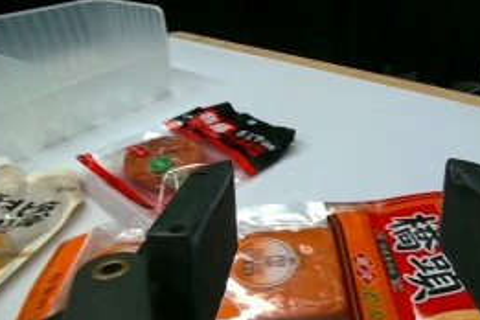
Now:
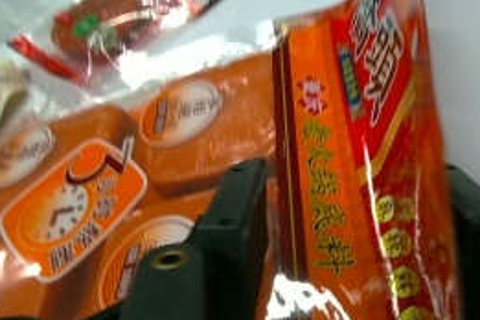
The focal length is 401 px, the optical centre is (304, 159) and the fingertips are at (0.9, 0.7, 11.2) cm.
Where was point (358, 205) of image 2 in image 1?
out of view
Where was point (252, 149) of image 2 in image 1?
[328, 303]
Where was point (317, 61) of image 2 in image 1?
[363, 242]
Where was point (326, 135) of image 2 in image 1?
[378, 299]
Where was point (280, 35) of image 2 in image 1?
[335, 218]
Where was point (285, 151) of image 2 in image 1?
[353, 308]
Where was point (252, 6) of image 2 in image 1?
[297, 180]
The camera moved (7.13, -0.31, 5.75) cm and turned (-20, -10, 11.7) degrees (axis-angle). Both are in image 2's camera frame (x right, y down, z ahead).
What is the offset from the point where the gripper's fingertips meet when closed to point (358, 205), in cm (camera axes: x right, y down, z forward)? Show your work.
In image 1: out of view, so can't triangulate
Depth ≈ 12.1 cm
Right of the camera = (x − centre x) × depth ÷ focal length = (358 − 304) × 12.1 ÷ 401 = 1.6 cm
Down from the camera = (y − centre y) × depth ÷ focal length = (205 − 159) × 12.1 ÷ 401 = 1.4 cm
From the fingertips = (right, down, depth) − fingertips = (1.6, 1.4, 12.1) − (0.9, 0.7, 11.2) = (0.7, 0.7, 0.9) cm
Between the fingers? maybe
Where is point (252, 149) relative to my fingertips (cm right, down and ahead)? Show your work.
In image 1: (328, 303)
Lens distortion: small
With the camera's turn undone = (328, 303) rotated by (20, 10, -11.7) degrees = (411, 145)
Disparity in x = 411 − 252 = 159 px
Pixels from centre = 411 − 304 = 107 px
Depth = (focal length × move right − pixels from centre × move ahead) ÷ disparity = (401 × 7.13 − 107 × 5.75) ÷ 159 = (2859.13 − 615.25) ÷ 159 = 2243.88 ÷ 159 = 14.1 cm
Right of the camera = (x − centre x) × depth ÷ focal length = (252 − 304) × 14.1 ÷ 401 = -1.8 cm
Down from the camera = (y − centre y) × depth ÷ focal length = (149 − 159) × 14.1 ÷ 401 = -0.4 cm
From the fingertips = (right, down, depth) − fingertips = (-1.8, -0.4, 14.1) − (0.9, 0.7, 11.2) = (-2.7, -1.1, 2.9) cm
Between the fingers? no
